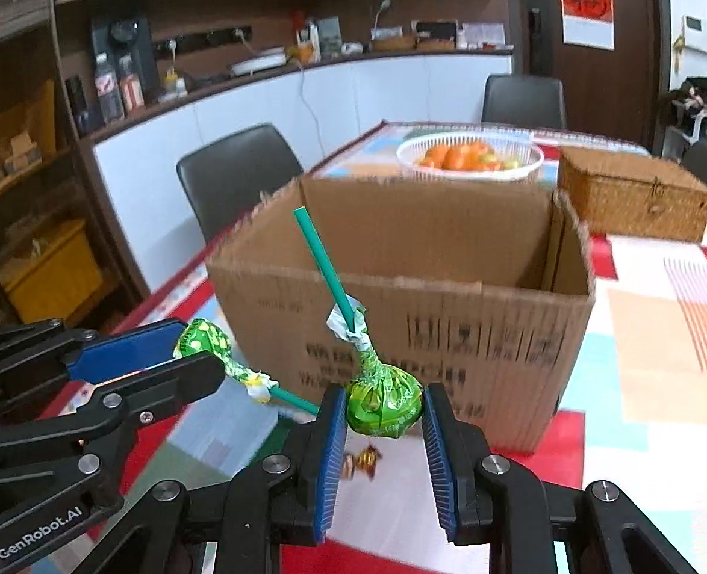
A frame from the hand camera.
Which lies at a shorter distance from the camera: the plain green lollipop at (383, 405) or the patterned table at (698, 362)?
plain green lollipop
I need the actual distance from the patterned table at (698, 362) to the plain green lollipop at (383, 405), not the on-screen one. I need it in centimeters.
36.9
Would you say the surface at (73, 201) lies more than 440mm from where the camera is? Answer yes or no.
Yes
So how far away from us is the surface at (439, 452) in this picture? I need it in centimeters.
8.3
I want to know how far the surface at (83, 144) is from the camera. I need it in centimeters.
77.7
